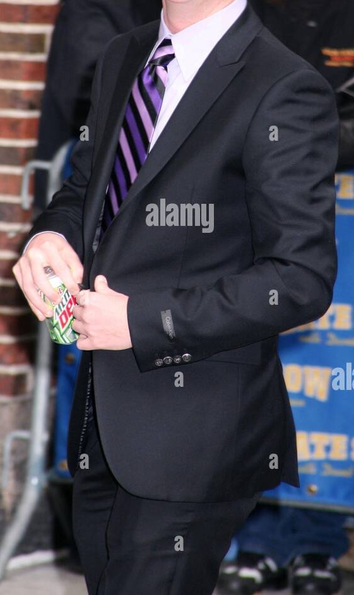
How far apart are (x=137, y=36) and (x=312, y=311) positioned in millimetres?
812

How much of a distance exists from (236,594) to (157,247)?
2.59 metres

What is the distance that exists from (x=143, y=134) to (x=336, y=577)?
272cm

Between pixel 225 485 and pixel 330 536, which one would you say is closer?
pixel 225 485

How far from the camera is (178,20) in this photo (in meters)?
2.52

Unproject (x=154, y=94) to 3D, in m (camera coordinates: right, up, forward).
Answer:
(-0.05, 0.43, 2.54)

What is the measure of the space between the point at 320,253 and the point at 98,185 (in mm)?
526

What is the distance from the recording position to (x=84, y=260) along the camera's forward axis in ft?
8.68

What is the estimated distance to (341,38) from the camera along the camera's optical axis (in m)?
4.62

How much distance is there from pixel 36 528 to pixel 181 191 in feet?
9.92

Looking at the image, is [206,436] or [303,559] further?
[303,559]

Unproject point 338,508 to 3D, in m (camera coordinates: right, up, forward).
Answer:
(0.60, -0.78, 4.52)

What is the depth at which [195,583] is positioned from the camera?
8.05ft

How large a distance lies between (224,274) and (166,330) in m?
0.20

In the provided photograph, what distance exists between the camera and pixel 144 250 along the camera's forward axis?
2432mm

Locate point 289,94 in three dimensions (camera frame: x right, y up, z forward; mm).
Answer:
(222, 402, 2383)

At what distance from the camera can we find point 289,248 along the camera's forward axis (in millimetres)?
2322

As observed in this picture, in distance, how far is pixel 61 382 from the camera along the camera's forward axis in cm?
473

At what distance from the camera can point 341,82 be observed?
4577 mm

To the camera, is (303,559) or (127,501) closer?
(127,501)

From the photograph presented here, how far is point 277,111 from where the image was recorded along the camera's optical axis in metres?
2.37
